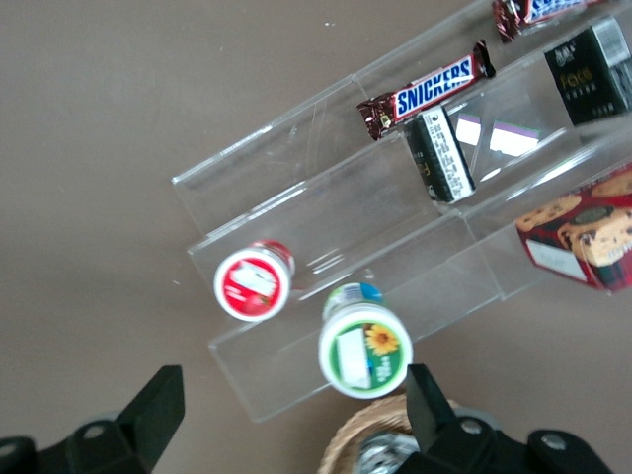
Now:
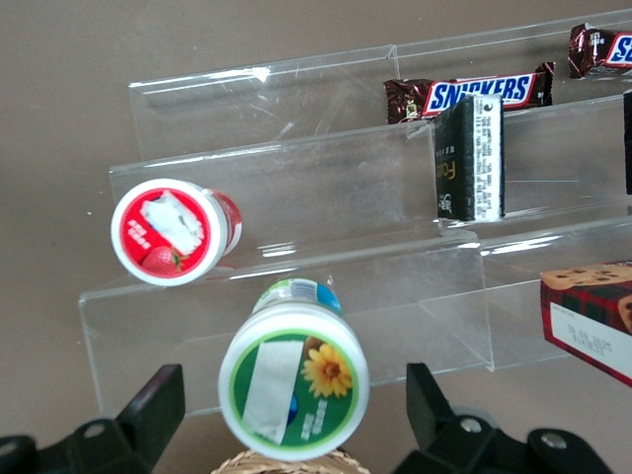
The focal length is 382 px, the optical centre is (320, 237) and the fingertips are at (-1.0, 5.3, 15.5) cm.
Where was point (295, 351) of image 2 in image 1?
[358, 334]
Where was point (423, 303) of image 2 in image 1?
[436, 270]
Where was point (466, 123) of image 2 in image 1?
[424, 135]
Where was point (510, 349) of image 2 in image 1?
[512, 280]
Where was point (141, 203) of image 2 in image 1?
[230, 274]
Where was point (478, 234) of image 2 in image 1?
[460, 209]
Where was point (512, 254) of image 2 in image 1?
[492, 209]
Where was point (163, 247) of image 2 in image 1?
[253, 296]
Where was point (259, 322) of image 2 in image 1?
[331, 325]
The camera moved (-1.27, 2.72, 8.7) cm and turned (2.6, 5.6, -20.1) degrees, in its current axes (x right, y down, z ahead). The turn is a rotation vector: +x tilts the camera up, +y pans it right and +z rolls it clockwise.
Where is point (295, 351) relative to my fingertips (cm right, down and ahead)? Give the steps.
Same point in image 1: (358, 334)
Lens distortion: small, but the shift is too small to rely on once the turn is undone
Depth by eye ≈ 13.3 cm
Right of the camera = (x − centre x) × depth ÷ focal length = (295 − 320) × 13.3 ÷ 382 = -0.9 cm
Down from the camera = (y − centre y) × depth ÷ focal length = (351 − 237) × 13.3 ÷ 382 = 4.0 cm
Offset = (right, down, depth) − fingertips = (-0.9, 4.0, 13.3) − (-1.0, 5.3, 15.5) = (0.1, -1.3, -2.2) cm
If I closed now, would that point be between the fingertips? maybe
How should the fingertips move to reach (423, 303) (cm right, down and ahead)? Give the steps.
Same point in image 1: (436, 270)
Lens distortion: small
Without the rotation = (436, 270) rotated by (-2.6, -5.6, 20.1) degrees = (377, 317)
Shift in x = 377 − 423 = -46 px
Pixels from centre = 377 − 320 = 57 px
Depth = (focal length × move right − pixels from centre × move ahead) ÷ shift = (382 × (-1.27) − 57 × 8.7) ÷ (-46) = (-485.14 − 495.9) ÷ (-46) = -981.04 ÷ (-46) = 21.3 cm
Right of the camera = (x − centre x) × depth ÷ focal length = (423 − 320) × 21.3 ÷ 382 = 5.7 cm
Down from the camera = (y − centre y) × depth ÷ focal length = (303 − 237) × 21.3 ÷ 382 = 3.7 cm
Offset = (right, down, depth) − fingertips = (5.7, 3.7, 21.3) − (-1.0, 5.3, 15.5) = (6.7, -1.6, 5.8) cm
If I closed now, would that point be between the fingertips? no
